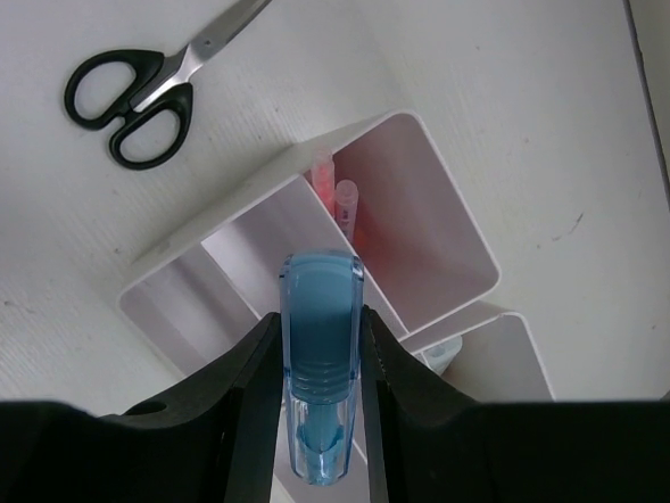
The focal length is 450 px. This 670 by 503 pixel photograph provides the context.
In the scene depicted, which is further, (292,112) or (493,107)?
(493,107)

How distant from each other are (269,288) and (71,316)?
118mm

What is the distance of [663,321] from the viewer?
481mm

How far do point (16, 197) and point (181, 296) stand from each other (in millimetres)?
103

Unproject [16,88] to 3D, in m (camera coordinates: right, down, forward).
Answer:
(-0.168, -0.086, 0.238)

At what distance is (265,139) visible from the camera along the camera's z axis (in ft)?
0.956

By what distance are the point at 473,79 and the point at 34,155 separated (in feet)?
0.980

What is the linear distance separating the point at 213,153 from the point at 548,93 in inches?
11.07

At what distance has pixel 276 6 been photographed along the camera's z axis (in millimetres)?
283

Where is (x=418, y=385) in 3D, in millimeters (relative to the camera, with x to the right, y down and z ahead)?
(16, 25, 84)

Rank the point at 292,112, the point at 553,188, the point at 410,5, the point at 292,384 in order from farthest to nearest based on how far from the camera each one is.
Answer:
the point at 553,188, the point at 410,5, the point at 292,112, the point at 292,384

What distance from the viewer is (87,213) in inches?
10.16

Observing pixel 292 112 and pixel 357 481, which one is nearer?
pixel 357 481

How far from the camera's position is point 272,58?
0.286 m

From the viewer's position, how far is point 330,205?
0.658ft

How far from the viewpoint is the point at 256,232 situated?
28.9 centimetres

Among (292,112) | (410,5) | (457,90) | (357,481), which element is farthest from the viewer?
(457,90)

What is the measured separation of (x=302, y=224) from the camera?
0.673 ft

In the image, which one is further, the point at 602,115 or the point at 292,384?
the point at 602,115

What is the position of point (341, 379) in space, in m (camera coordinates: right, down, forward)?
(0.002, 0.040, 0.140)

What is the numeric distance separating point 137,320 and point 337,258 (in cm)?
13.3

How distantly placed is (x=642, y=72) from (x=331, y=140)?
376 mm

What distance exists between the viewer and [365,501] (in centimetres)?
26.4
